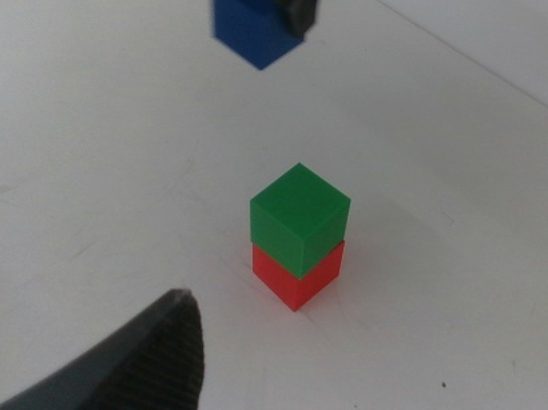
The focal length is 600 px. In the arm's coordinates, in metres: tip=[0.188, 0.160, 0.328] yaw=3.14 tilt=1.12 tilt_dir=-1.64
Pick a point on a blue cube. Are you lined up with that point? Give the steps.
Blue cube: at (250, 23)
Going straight down, the gripper lands: below the picture
Offset right in the picture ≈ -0.057 m
Offset up in the picture ≈ 0.268 m
Picture right, in the arm's axes = (cos(yaw), sin(yaw)) = (cos(3.14), sin(3.14)) = (-1.000, 0.002)
Picture up, in the arm's axes = (-sin(yaw), cos(yaw)) = (-0.002, -1.000)
Move = offset right · picture right + offset up · picture up = -0.057 · (-1.000, 0.002) + 0.268 · (-0.002, -1.000) = (0.056, -0.268) m
Target = tip + move = (0.188, 0.160) + (0.056, -0.268) = (0.244, -0.108) m
Distance to move = √(0.056² + (-0.268)²) = 0.274 m
Lined up (within 0.02 m)? 0.274 ≥ 0.02, so no
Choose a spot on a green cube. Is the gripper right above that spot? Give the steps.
Green cube: at (300, 209)
Going straight down, the gripper lands: below the picture
Offset right in the picture ≈ -0.015 m
Offset up in the picture ≈ 0.206 m
Picture right, in the arm's axes = (cos(yaw), sin(yaw)) = (cos(3.14), sin(3.14)) = (-1.000, 0.002)
Picture up, in the arm's axes = (-sin(yaw), cos(yaw)) = (-0.002, -1.000)
Move = offset right · picture right + offset up · picture up = -0.015 · (-1.000, 0.002) + 0.206 · (-0.002, -1.000) = (0.015, -0.206) m
Target = tip + move = (0.188, 0.160) + (0.015, -0.206) = (0.203, -0.046) m
Distance to move = √(0.015² + (-0.206)²) = 0.207 m
Lined up (within 0.02 m)? 0.207 ≥ 0.02, so no
